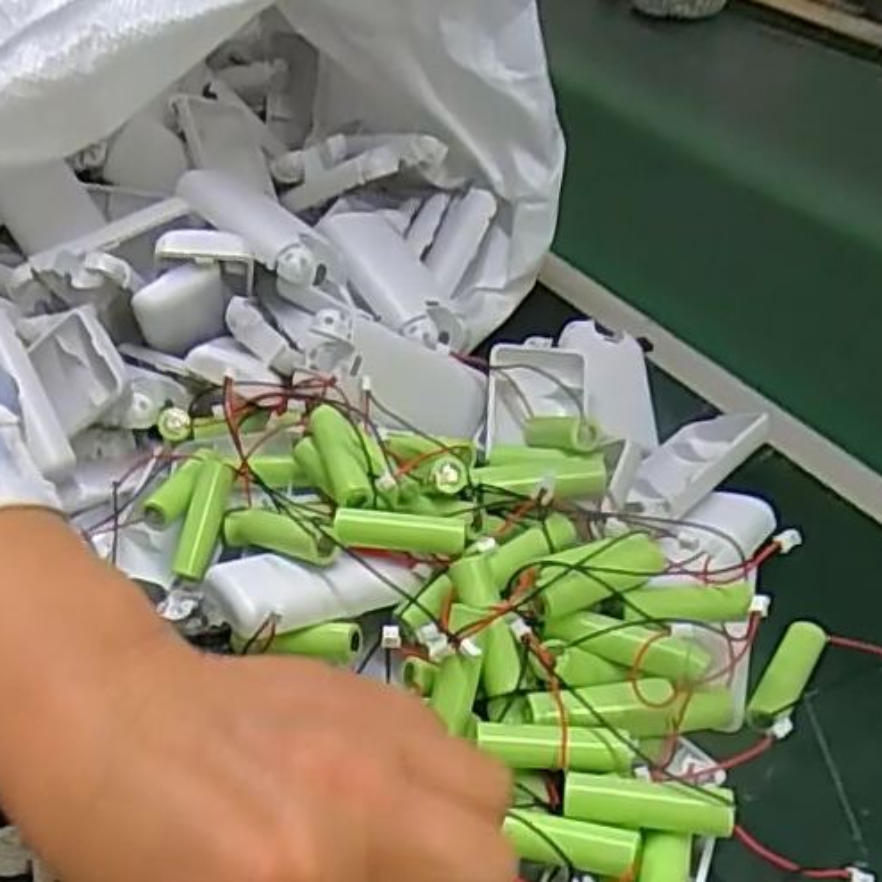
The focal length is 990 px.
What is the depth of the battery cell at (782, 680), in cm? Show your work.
Endpoints: (814, 622), (759, 727)
Real size ≈ 4.5 cm
Apparent size = √((814 − 759)² + (727 − 622)²) = 119 px
Depth = focal length × real size / apparent size = 990 × 4.5 / 119 = 37.4 cm
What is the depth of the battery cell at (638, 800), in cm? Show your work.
Endpoints: (562, 794), (734, 817)
Real size ≈ 5.3 cm
Apparent size = √((734 − 562)² + (817 − 794)²) = 174 px
Depth = focal length × real size / apparent size = 990 × 5.3 / 174 = 30.2 cm
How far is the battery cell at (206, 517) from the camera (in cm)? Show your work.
Endpoints: (221, 457), (186, 581)
Real size ≈ 5.3 cm
Apparent size = √((221 − 186)² + (581 − 457)²) = 129 px
Depth = focal length × real size / apparent size = 990 × 5.3 / 129 = 40.7 cm
